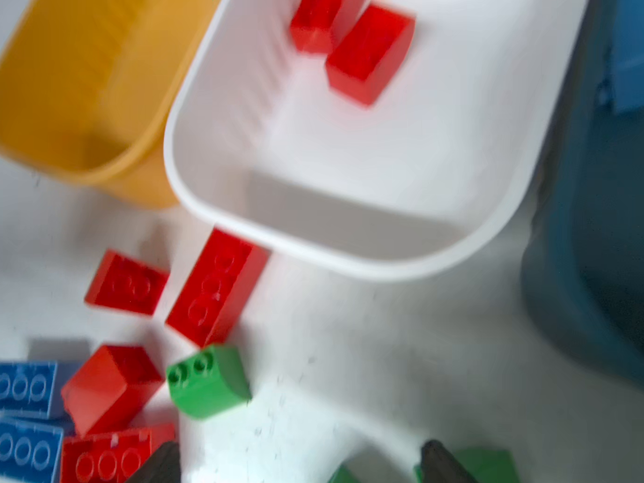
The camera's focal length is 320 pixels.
**Question:** Using top-left origin pixel coordinates, which of the long blue lego near [23, 387] or the red lego near [213, 297] has the maximum vertical coordinate?
**Answer:** the long blue lego

**Question:** When passing the red lego near [213, 297] over to the long blue lego near [23, 387], does the object travel rightward in the photo?
**Answer:** no

**Question:** If this photo were cut into a left photo and a right photo, which one, left or right, would the long blue lego near [23, 387] mostly fit into?
**Answer:** left

**Question:** If the photo were rotated 90 degrees clockwise, which would be further right: the green lego near [207, 381] or the red lego near [213, 297]?
**Answer:** the red lego

